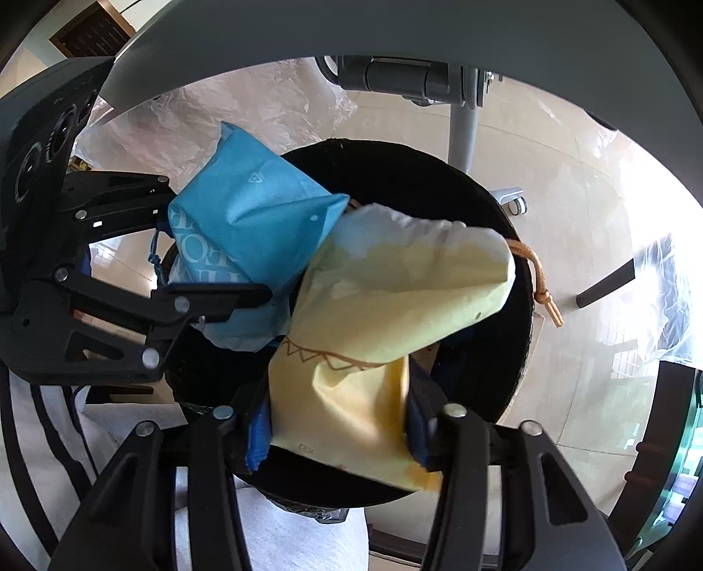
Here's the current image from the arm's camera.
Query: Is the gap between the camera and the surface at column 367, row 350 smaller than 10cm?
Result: yep
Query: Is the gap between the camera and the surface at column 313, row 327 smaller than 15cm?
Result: yep
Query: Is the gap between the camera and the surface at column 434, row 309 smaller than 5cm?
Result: nope
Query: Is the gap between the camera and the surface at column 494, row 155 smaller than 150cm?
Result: yep
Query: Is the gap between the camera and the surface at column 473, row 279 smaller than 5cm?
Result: nope
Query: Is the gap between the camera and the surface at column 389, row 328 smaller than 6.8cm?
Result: nope
